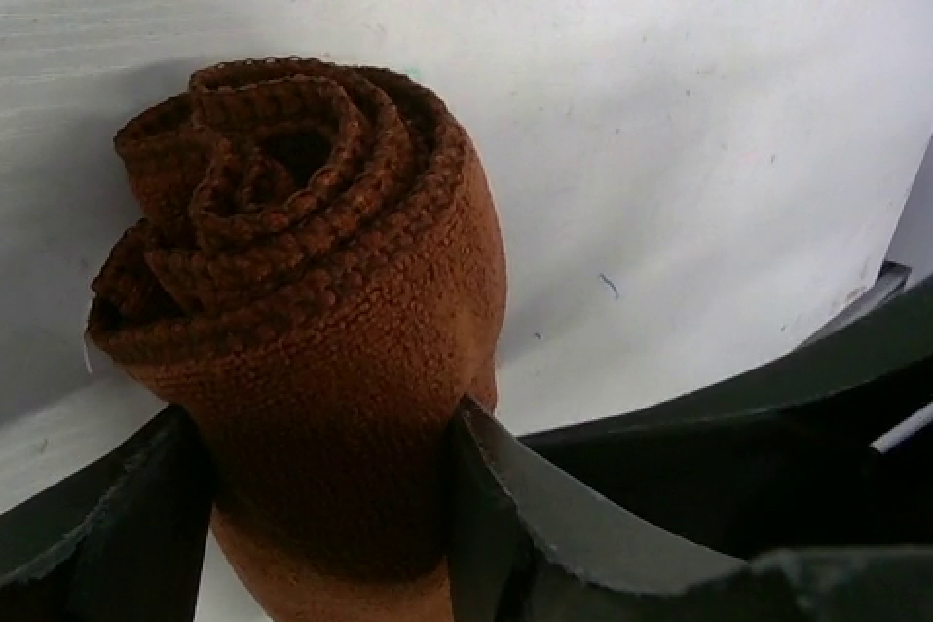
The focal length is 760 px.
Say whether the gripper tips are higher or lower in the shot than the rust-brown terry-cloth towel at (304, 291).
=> lower
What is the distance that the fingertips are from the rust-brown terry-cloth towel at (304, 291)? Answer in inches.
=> about 1.8 inches
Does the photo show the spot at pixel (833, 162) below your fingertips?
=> no
